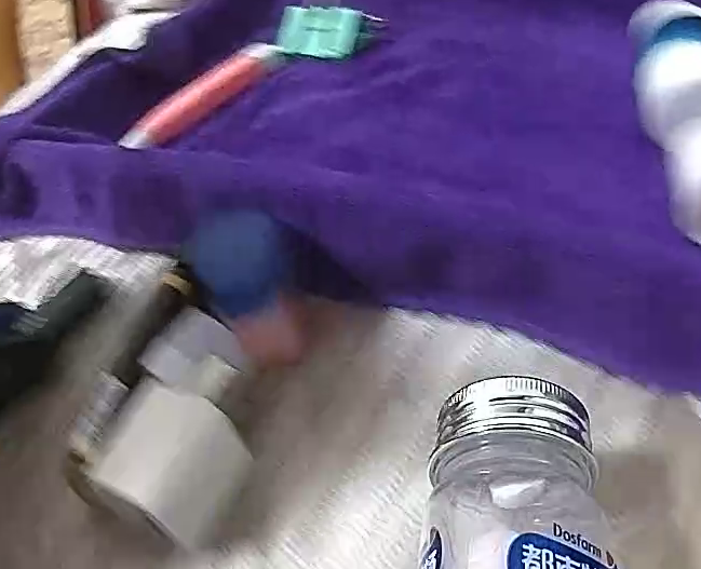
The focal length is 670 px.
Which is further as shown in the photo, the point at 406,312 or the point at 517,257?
the point at 406,312

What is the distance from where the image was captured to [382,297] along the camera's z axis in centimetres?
18.6

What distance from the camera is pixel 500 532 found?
9.1cm

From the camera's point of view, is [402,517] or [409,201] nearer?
[402,517]

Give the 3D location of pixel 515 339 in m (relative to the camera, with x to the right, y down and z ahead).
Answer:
(0.044, 0.014, 0.172)

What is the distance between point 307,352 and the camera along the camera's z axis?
186 millimetres

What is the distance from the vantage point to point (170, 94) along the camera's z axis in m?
0.32

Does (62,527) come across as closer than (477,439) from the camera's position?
No

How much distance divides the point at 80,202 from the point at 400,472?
6.83 inches

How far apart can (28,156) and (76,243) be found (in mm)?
46

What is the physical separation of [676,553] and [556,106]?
17.8 cm

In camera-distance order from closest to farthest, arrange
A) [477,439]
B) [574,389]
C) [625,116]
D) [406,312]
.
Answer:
[477,439], [574,389], [406,312], [625,116]

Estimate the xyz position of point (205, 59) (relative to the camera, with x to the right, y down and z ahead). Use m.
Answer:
(-0.080, -0.121, 0.336)

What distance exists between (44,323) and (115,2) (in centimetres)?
38.0

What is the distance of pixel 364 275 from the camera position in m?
0.18

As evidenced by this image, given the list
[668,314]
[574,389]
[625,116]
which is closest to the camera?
[668,314]

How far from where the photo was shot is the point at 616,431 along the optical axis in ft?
0.48

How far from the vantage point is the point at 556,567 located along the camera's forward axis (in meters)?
0.09

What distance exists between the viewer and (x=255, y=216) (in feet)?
0.59

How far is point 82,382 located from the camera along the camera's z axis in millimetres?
203

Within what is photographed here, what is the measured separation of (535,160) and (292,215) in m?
0.09

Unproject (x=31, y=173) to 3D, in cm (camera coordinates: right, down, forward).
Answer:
(-13.8, -5.6, 26.3)

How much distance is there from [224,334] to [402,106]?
134mm
